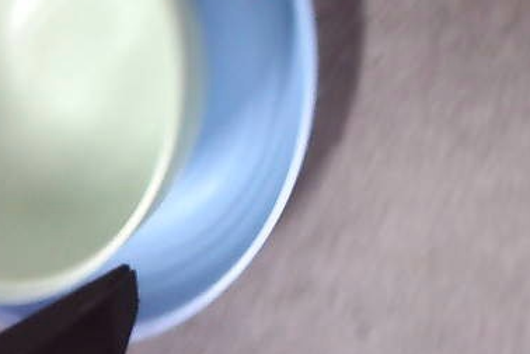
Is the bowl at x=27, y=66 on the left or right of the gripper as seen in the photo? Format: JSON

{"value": "left"}

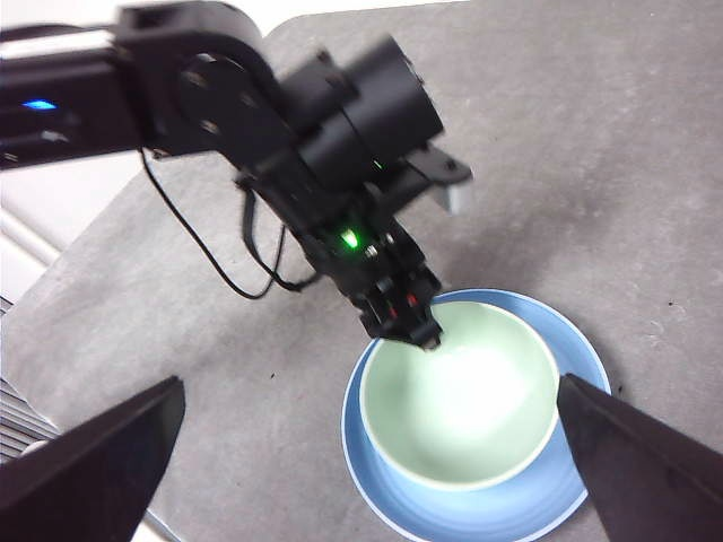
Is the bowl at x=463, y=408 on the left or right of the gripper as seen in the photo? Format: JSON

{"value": "right"}

